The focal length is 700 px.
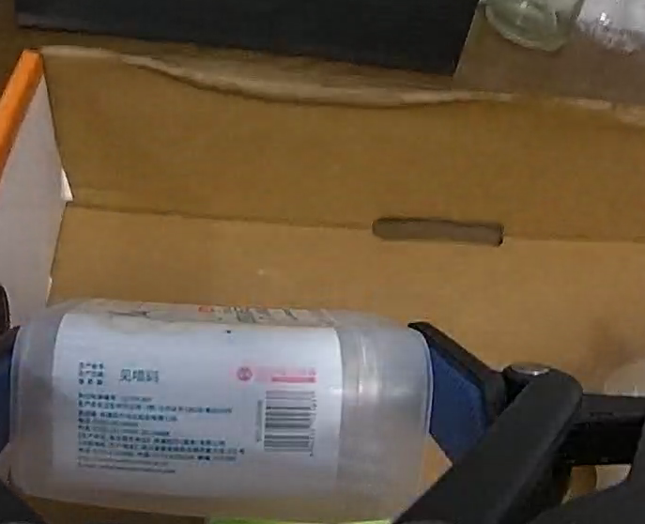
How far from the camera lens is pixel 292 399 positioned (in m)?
0.127

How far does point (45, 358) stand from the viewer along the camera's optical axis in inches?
4.78

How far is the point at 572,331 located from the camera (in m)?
0.274

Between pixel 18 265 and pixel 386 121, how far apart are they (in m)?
0.138

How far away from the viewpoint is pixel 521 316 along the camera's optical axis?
0.275m

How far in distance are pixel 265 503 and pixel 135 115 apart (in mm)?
159

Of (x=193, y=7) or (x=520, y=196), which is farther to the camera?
(x=193, y=7)

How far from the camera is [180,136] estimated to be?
0.248m

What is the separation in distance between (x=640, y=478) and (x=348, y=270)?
203mm

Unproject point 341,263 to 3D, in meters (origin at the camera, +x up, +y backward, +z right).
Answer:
(-0.001, -0.276, 0.007)

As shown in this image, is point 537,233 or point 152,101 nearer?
point 152,101

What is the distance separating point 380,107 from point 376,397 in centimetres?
14.1

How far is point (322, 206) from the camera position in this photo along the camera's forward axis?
279 mm

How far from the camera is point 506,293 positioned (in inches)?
11.07

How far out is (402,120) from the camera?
0.826 feet

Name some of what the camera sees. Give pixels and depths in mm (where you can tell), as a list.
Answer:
- clear plastic bottle [219,404]
- cardboard box [322,136]: 254 mm

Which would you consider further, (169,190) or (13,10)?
(13,10)

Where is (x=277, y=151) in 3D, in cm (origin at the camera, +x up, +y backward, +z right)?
(4.1, -25.7, -1.7)
